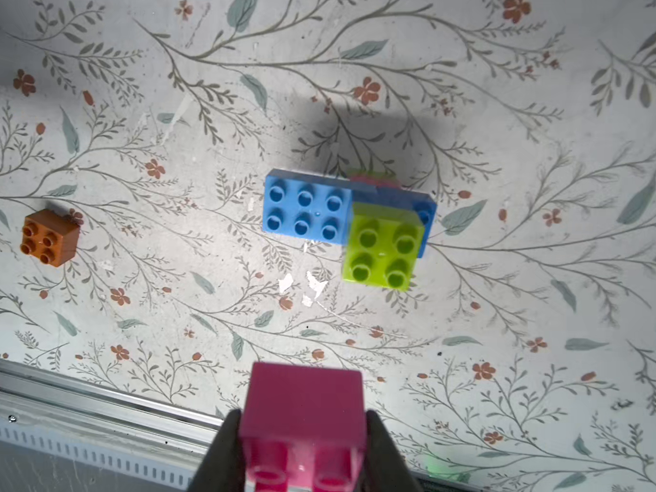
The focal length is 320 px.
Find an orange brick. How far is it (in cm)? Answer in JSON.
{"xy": [49, 233], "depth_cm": 25.5}
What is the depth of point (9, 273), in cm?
29.9
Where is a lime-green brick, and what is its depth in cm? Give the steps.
Location: (385, 233)
Opposite edges: (347, 240), (418, 252)
Span in the image = √((418 - 347)² + (252 - 240)²) = 72 px
Real span ≈ 3.1 cm
Depth = focal length × real span / span in the image = 320 × 3.1 / 72 = 13.8 cm
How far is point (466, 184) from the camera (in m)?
0.23
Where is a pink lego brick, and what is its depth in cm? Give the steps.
Location: (302, 423)
Opposite edges: (238, 430), (365, 443)
Span in the image = √((365 - 238)² + (443 - 430)²) = 128 px
Real span ≈ 3.2 cm
Depth = focal length × real span / span in the image = 320 × 3.2 / 128 = 8.0 cm
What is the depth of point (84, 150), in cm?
24.6
